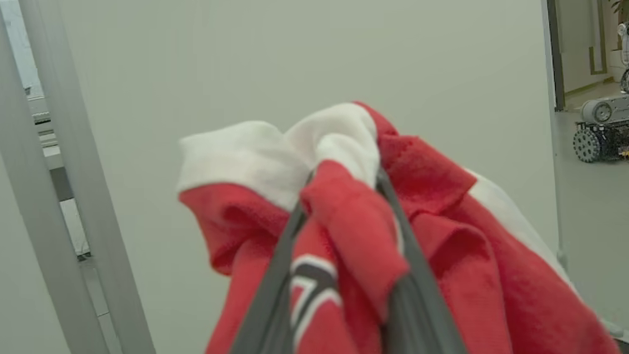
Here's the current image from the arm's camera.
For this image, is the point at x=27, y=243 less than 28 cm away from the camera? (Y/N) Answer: N
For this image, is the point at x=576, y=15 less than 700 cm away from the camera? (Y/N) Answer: Y
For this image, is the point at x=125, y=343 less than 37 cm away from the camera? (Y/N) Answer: N
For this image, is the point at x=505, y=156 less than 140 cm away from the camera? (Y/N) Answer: Y
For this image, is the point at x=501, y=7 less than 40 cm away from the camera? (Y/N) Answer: N
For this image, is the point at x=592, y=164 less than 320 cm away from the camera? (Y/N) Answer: Y
